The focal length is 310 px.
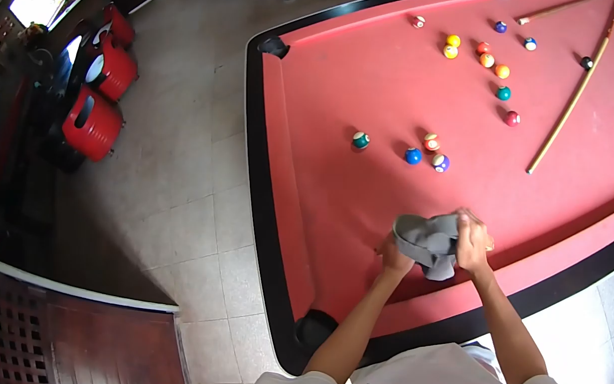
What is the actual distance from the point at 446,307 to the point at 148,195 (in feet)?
6.790

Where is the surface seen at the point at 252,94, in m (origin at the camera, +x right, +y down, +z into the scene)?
(-0.195, -0.325, 1.007)

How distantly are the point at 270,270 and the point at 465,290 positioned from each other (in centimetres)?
47.1

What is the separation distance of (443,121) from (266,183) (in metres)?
0.526

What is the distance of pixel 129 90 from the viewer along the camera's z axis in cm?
265.2

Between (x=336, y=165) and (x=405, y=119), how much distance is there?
24.1cm

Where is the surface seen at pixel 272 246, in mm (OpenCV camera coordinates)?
(-90, 140, 790)

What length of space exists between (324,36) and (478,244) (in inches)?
35.14

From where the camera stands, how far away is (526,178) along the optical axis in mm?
653

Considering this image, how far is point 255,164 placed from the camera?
0.900 m

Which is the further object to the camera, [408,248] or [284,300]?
[284,300]

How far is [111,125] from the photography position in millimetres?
2409

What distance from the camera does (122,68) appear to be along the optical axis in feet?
8.687

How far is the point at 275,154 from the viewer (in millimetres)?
890

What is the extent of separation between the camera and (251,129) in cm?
95.1

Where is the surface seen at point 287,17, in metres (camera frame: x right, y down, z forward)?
(-0.228, -1.508, 2.390)

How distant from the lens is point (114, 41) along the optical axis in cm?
265.5

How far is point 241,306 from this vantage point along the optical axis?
1.583 meters

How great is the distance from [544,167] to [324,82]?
72.2 cm
